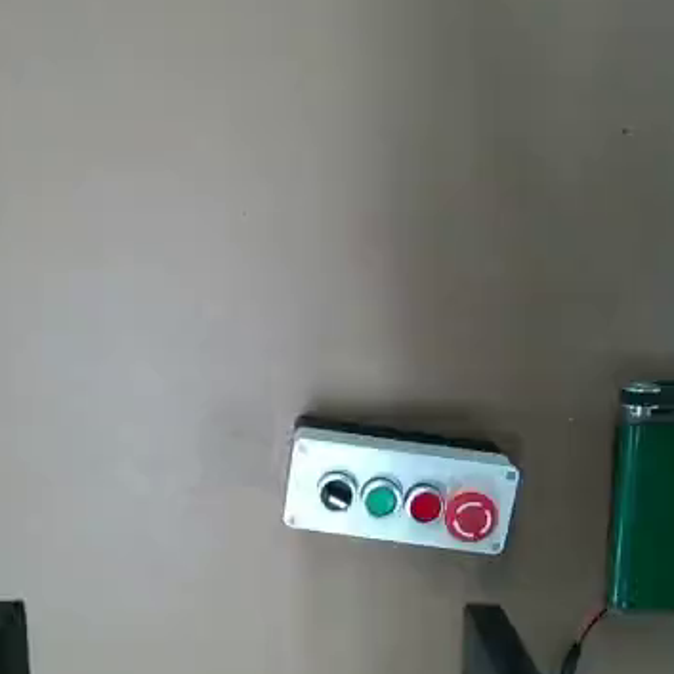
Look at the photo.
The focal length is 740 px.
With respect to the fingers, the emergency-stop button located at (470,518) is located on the right.
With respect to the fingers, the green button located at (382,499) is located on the right.
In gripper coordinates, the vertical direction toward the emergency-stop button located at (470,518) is down.
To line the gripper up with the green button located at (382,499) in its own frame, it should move 71 millimeters right and 91 millimeters down.
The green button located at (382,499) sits 549 millimeters from the camera.
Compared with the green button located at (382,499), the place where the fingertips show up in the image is lower.
